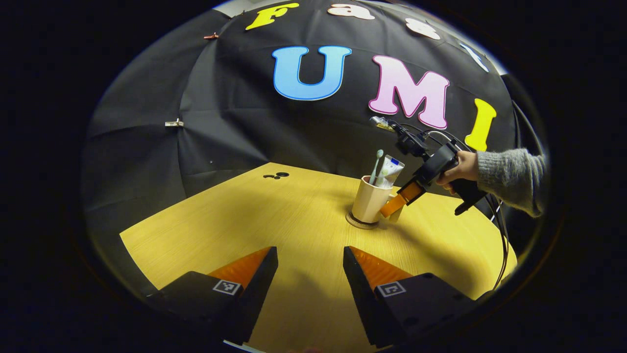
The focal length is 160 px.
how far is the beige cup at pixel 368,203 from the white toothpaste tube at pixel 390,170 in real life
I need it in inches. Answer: ~3.8 inches
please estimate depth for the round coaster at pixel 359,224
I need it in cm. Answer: Its depth is about 35.3 centimeters.
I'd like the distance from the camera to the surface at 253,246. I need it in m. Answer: About 0.252 meters from the camera.
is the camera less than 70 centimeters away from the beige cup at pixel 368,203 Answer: Yes
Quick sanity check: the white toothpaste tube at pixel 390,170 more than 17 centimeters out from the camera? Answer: Yes
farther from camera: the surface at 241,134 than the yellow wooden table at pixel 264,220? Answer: Yes
